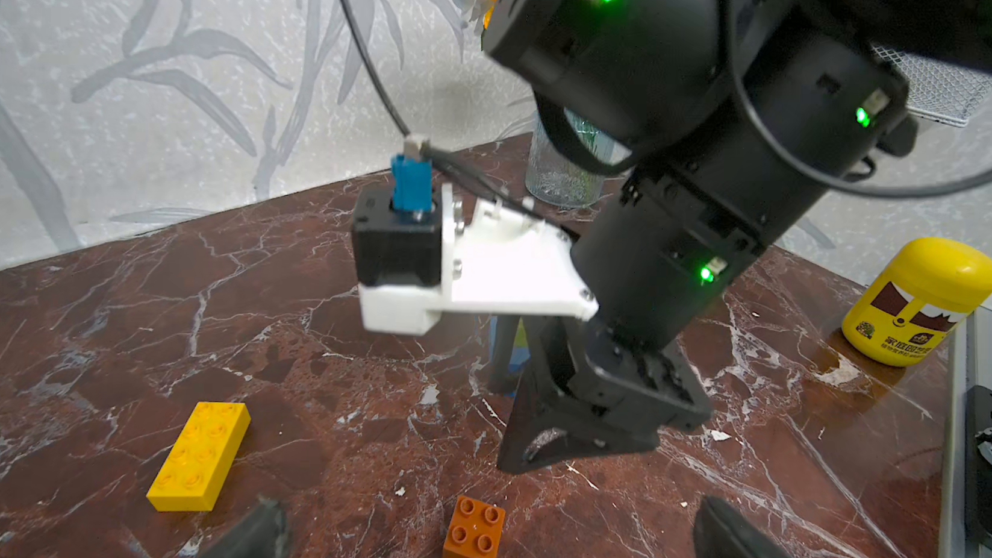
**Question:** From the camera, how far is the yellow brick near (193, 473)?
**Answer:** Roughly 10.0 in.

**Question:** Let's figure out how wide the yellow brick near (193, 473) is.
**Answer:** Roughly 1.5 in.

